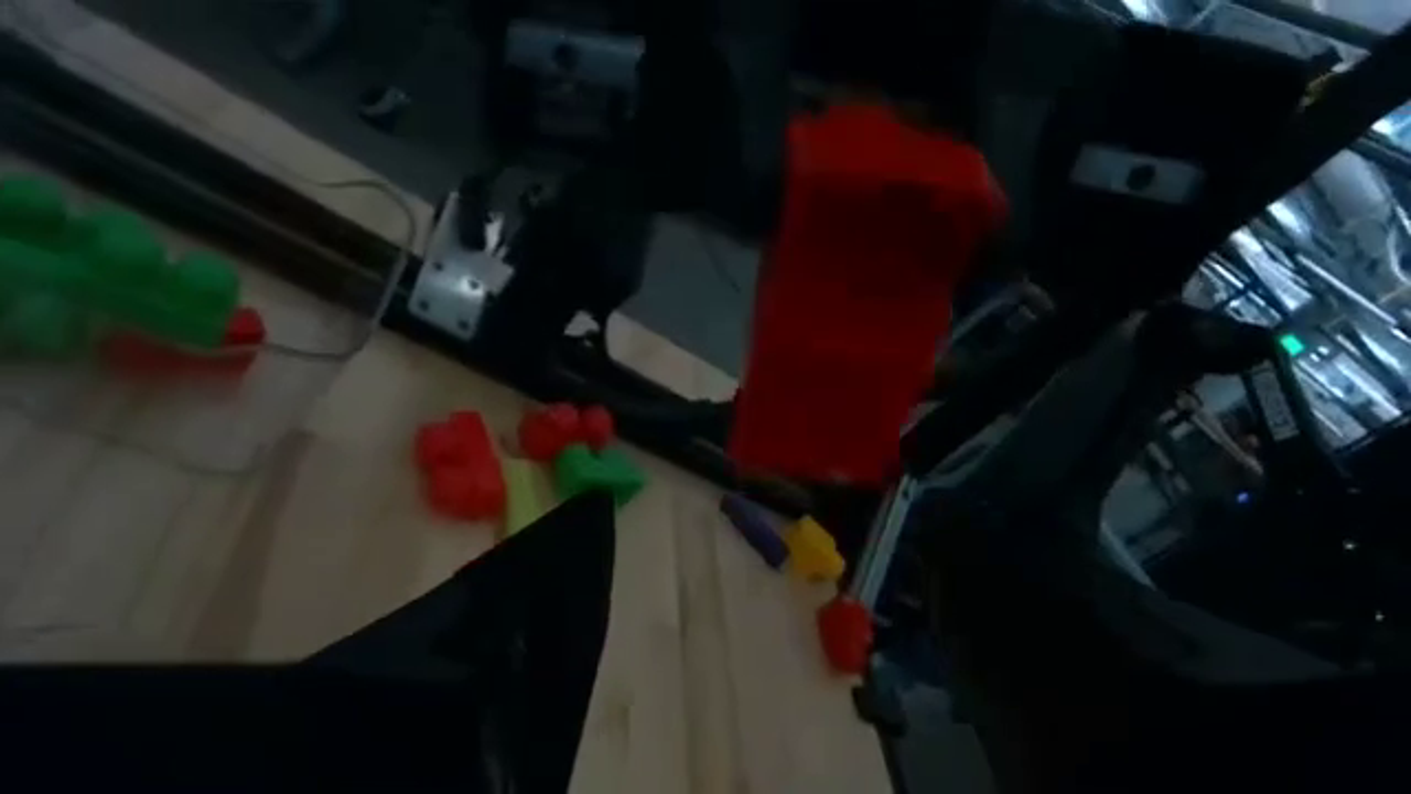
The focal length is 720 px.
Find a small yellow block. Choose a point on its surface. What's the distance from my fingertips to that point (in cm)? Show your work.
Where the fingertips would meet: pixel (776, 528), depth ~ 11.0 cm
Small yellow block: pixel (816, 561), depth ~ 64.4 cm
Ahead = object depth - fingertip depth = 64.4 - 11.0 = 53.4 cm
Right of the fingertips ~ 8.6 cm
Down from the fingertips ~ 12.3 cm
Straight-line distance = sqrt(ahead**2 + right**2 + down**2) = sqrt(53.4**2 + 8.6**2 + 12.3**2) = 55.5 cm
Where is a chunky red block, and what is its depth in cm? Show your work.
Position in the image: (552, 426)
Edges: (518, 443), (580, 424)
Size in pixels = sqrt((580 - 518)**2 + (443 - 424)**2) = 65 px
Real size ~ 4.6 cm
Distance from the camera = focal length * real size / size in pixels = 720 * 4.6 / 65 = 51.0 cm
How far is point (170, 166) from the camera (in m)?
0.453
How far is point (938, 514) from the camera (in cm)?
10.2
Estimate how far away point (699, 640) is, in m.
0.507
